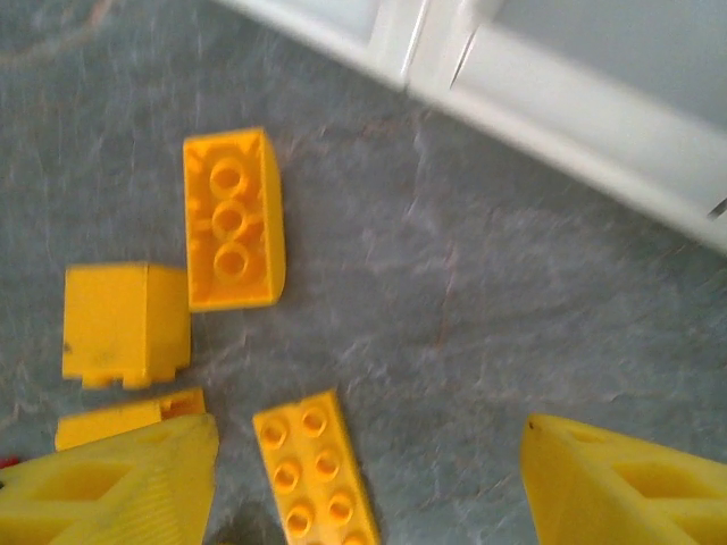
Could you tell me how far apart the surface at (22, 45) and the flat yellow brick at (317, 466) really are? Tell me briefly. Just about 9.2 inches.
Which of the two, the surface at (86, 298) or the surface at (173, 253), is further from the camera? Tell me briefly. the surface at (173, 253)
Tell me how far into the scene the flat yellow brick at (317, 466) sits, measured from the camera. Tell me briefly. I'd estimate 6.4 inches.
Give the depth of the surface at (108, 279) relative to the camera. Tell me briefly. I'd estimate 6.2 inches.
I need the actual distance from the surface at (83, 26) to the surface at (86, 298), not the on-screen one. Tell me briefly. Just about 5.3 inches.
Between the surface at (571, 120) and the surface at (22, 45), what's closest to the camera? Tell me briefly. The surface at (571, 120) is closer to the camera.
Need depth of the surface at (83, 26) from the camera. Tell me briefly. The surface at (83, 26) sits about 8.0 inches away.
